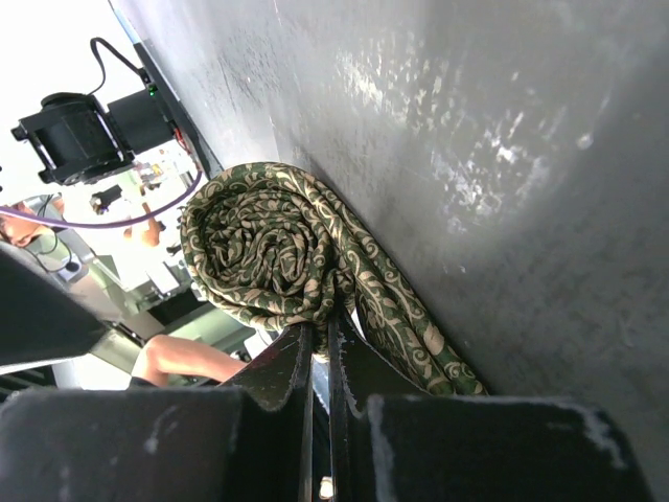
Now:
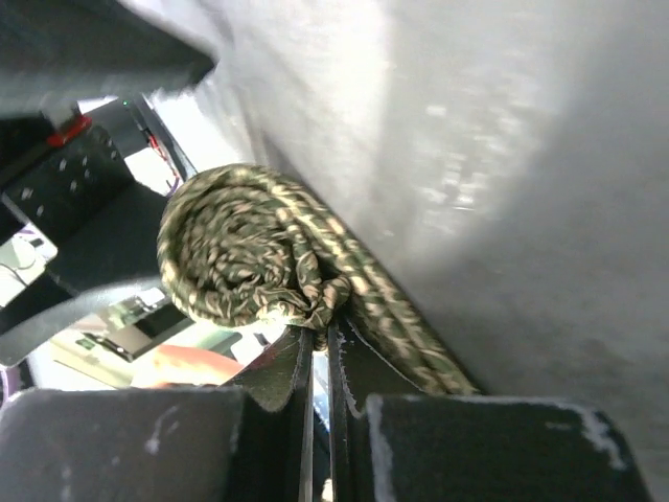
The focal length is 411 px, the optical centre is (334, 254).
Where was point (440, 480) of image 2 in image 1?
on the gripper
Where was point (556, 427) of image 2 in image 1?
on the gripper
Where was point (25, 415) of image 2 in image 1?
on the gripper
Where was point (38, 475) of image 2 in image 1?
on the gripper
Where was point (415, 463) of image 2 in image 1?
on the gripper
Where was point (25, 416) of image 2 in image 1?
on the gripper
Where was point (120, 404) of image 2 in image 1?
on the gripper
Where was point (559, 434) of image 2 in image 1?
on the gripper
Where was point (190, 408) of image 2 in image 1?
on the gripper
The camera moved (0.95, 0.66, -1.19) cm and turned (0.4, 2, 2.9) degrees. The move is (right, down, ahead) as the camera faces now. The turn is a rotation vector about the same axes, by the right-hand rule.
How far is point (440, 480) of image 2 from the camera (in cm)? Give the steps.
Match in image 1: it moves with the camera, so can't triangulate
Depth by eye ≈ 3.0 cm
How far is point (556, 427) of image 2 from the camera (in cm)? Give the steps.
Match in image 1: it moves with the camera, so can't triangulate
Depth by eye ≈ 3.3 cm
